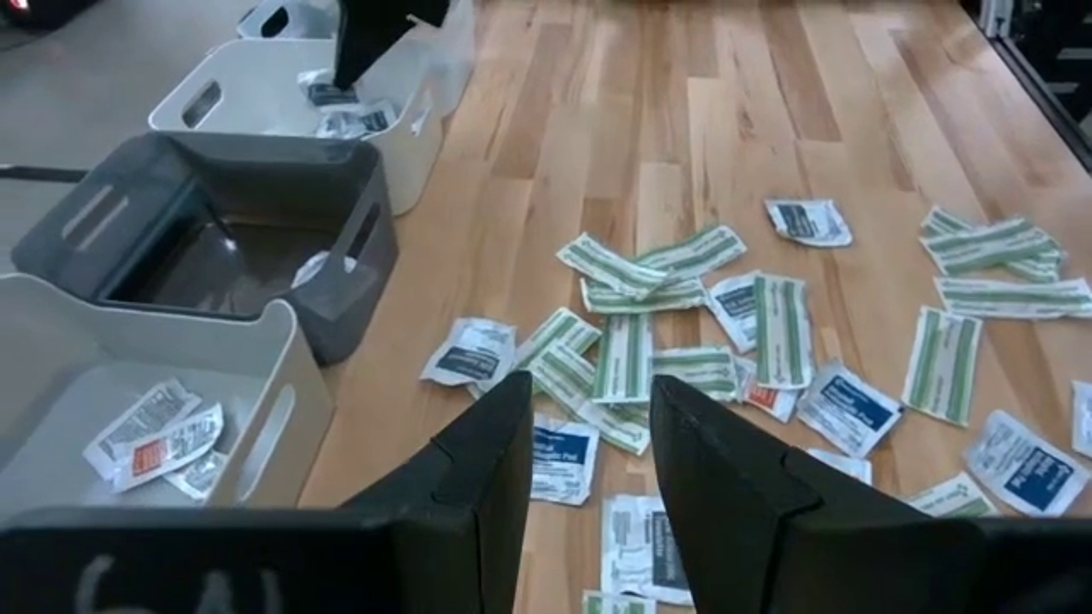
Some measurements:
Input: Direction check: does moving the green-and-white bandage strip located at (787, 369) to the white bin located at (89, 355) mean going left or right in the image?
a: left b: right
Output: a
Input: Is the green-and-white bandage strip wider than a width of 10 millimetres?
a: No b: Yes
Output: b
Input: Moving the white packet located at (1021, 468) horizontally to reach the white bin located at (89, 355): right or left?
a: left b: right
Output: a
